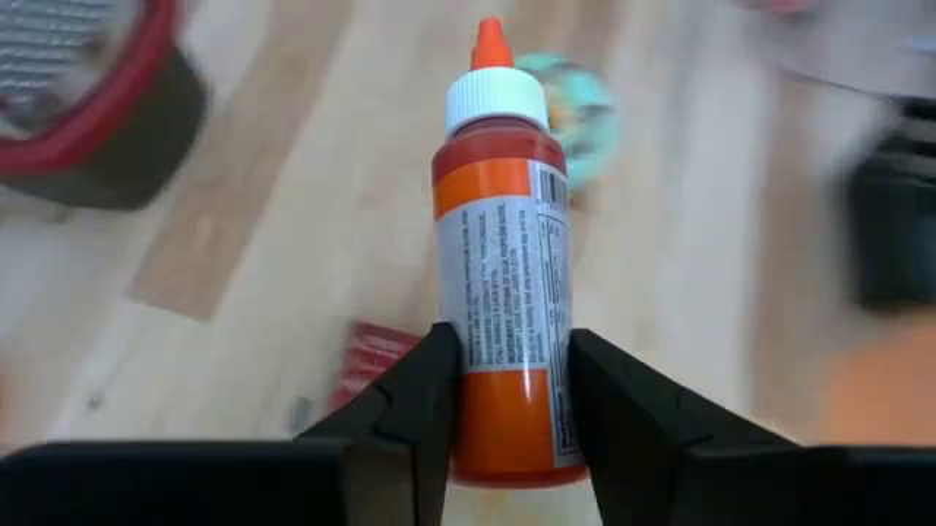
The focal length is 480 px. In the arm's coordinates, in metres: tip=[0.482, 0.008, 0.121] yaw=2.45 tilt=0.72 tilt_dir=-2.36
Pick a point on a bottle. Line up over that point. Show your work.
Bottle: pixel (499, 278)
Spot straight below the gripper: (514, 346)
Error right in the picture ≈ -0.005 m
Error up in the picture ≈ 0.013 m
Picture right, in the arm's axes = (cos(yaw), sin(yaw)) = (cos(2.45), sin(2.45)) = (-0.770, 0.638)
Picture up, in the arm's axes = (-sin(yaw), cos(yaw)) = (-0.638, -0.770)
Move = error right × picture right + error up × picture up = -0.005 × (-0.770, 0.638) + 0.013 × (-0.638, -0.770) = (-0.004, -0.013) m
Target = tip + move = (0.482, 0.008) + (-0.004, -0.013) = (0.478, -0.005) m
Length of the move = √((-0.004)² + (-0.013)²) = 0.014 m
Already lined up (within 0.02 m)? 0.014 < 0.02, so yes
